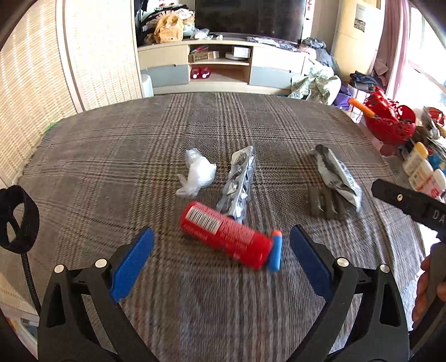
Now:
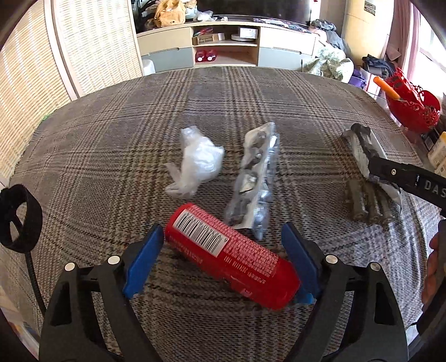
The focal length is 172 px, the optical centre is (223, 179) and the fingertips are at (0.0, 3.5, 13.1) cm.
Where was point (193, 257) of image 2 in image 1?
[200, 236]
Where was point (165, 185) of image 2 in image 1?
[174, 189]
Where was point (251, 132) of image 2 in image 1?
[235, 153]
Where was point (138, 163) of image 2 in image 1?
[152, 173]
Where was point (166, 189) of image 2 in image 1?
[176, 192]
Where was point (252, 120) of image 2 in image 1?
[238, 143]
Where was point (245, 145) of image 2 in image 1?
[232, 162]
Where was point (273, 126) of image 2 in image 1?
[252, 148]
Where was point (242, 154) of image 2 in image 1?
[229, 169]
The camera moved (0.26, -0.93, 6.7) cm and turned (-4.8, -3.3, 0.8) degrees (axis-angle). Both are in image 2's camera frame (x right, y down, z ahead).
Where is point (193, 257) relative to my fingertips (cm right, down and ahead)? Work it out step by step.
In image 1: (200, 236)
Lens distortion: too large to triangulate
Depth ≈ 9.7 cm
Right of the camera ≈ -1.9 cm
Down from the camera ≈ 4.8 cm
From the fingertips = (right, down, depth) - fingertips = (-1.9, 4.8, 9.7) - (0.0, 3.5, 13.1) = (-1.9, 1.3, -3.4) cm
Between the fingers? maybe
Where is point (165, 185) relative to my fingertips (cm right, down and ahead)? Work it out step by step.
In image 1: (174, 189)
Lens distortion: small
Corrected for the turn = (174, 189) rotated by (4.8, 3.3, -0.8) degrees = (185, 175)
Shift in x = 185 - 165 = 20 px
Pixels from centre = 185 - 223 = -38 px
Depth = (focal length * move right - pixels from centre * move ahead) / shift = (172 * 0.26 - (-38) * 6.7) / 20 = (44.72 - (-254.6)) / 20 = 299.32 / 20 = 15.0 cm
Right of the camera ≈ -5.3 cm
Down from the camera ≈ 0.5 cm
From the fingertips = (right, down, depth) - fingertips = (-5.3, 0.5, 15.0) - (0.0, 3.5, 13.1) = (-5.3, -3.0, 1.9) cm
Between the fingers? no
